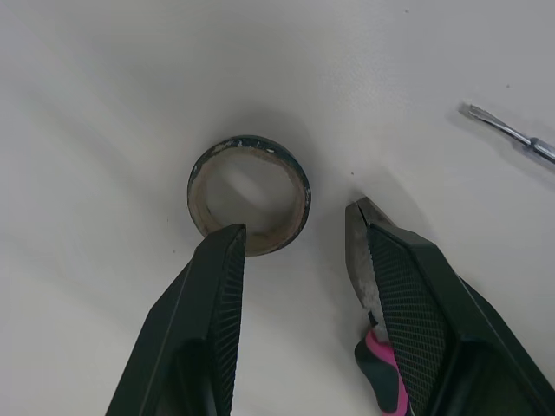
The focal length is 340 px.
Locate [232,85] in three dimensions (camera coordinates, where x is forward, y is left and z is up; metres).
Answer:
(0.101, 0.014, 0.036)

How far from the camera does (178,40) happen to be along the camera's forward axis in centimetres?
9.7

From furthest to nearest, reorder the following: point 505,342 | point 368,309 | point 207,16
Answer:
1. point 368,309
2. point 207,16
3. point 505,342

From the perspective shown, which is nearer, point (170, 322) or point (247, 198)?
point (170, 322)

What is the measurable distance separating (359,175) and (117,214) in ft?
0.271

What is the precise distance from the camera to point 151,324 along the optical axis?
0.210ft

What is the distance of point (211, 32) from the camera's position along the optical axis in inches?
3.77

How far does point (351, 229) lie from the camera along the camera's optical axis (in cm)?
11.2

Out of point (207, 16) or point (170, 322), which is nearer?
point (170, 322)

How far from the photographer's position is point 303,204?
0.108 meters

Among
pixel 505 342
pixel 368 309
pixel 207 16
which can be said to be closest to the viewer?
pixel 505 342

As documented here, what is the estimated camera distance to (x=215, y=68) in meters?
0.099

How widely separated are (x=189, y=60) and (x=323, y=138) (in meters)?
0.046

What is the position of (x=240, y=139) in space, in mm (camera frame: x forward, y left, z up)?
(104, 12, 21)

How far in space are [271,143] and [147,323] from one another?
63 millimetres

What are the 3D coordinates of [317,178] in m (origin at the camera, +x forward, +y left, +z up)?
(0.109, -0.012, 0.009)

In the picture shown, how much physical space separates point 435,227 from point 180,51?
0.098 meters

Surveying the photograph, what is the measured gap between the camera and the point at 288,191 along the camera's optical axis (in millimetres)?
111

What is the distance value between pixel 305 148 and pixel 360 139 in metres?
0.017

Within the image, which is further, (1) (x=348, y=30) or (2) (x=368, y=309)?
(2) (x=368, y=309)

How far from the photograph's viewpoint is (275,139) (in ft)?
0.345

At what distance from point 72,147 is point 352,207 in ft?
0.306

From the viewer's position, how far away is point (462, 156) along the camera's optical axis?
10.7cm
